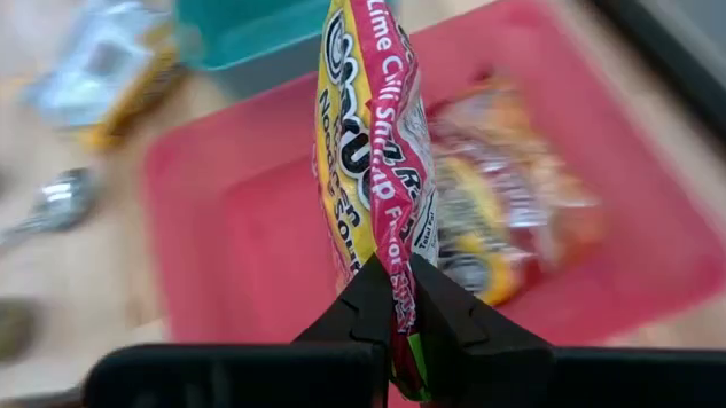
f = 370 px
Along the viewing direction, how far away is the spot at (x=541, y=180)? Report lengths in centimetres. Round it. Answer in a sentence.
The camera sees the spot at (x=541, y=180) at a depth of 19 centimetres.
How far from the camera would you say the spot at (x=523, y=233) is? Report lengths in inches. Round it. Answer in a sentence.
The spot at (x=523, y=233) has a depth from the camera of 7 inches.
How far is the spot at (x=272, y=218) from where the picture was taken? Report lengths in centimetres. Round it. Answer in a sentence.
The spot at (x=272, y=218) appears at a camera distance of 26 centimetres.
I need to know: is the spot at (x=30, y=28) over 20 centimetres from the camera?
yes
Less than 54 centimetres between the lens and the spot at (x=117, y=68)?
yes
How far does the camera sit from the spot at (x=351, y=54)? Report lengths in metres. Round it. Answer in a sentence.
Measured from the camera, the spot at (x=351, y=54) is 0.11 metres away.
